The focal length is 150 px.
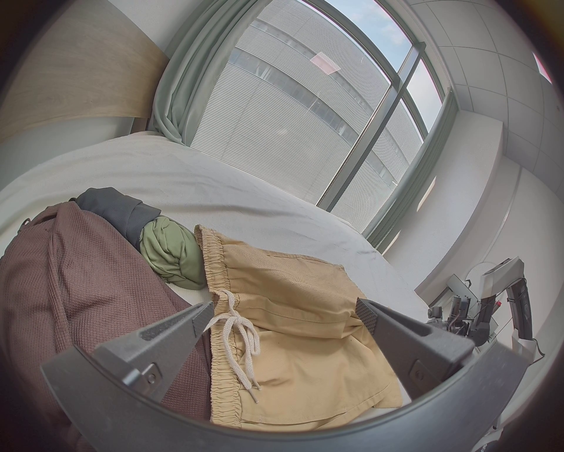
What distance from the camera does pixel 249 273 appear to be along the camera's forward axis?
0.20 metres

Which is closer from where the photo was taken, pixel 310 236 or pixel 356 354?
pixel 356 354

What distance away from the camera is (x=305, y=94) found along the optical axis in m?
0.96

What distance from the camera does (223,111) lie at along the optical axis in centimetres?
88.0

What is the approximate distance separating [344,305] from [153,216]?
34.1 centimetres

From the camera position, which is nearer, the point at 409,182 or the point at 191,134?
the point at 191,134

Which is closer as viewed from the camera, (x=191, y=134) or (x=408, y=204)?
(x=191, y=134)

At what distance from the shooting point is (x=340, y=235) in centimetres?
91.2

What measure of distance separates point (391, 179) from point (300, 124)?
125.7cm

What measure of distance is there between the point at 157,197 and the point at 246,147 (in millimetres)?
940

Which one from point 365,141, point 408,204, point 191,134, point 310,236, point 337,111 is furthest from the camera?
point 408,204

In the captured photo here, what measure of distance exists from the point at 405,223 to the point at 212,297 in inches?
92.62

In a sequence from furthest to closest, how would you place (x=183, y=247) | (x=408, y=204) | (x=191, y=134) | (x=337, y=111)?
(x=408, y=204) > (x=337, y=111) > (x=191, y=134) > (x=183, y=247)

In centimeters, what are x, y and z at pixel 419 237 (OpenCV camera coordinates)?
(174.9, 14.4, 151.8)

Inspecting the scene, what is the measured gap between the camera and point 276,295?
20.3 cm

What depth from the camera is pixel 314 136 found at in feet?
3.83

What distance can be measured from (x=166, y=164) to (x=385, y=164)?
6.125ft

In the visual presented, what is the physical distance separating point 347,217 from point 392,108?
48.63 inches

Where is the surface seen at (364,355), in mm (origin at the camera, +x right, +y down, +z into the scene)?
(144, 223, 192)

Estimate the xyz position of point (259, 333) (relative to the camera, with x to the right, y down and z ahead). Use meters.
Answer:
(-0.030, 0.144, 0.179)

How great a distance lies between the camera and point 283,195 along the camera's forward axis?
1.03 m

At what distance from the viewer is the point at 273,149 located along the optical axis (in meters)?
1.14

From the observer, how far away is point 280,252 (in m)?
0.40
